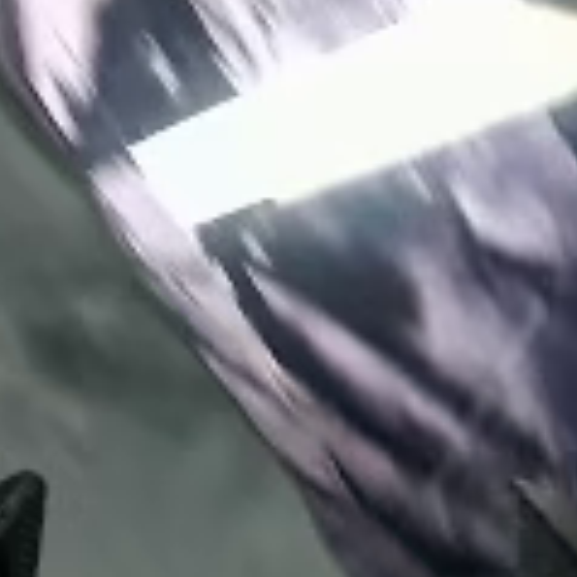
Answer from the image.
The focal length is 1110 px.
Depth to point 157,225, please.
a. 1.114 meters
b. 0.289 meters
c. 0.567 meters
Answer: b.
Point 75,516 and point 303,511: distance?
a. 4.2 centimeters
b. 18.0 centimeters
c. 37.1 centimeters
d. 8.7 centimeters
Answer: d.
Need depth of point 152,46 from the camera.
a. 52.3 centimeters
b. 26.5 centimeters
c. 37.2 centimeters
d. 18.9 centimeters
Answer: b.
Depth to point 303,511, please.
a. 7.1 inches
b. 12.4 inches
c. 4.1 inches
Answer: b.
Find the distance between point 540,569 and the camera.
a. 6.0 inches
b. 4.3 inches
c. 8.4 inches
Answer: a.
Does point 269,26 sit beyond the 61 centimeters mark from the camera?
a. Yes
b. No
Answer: b.
